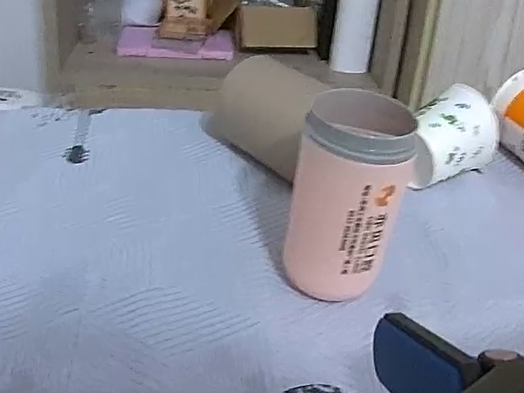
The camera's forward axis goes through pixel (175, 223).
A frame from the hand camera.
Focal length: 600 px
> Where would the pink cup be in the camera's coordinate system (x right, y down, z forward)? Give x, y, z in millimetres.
(88, -15, 280)
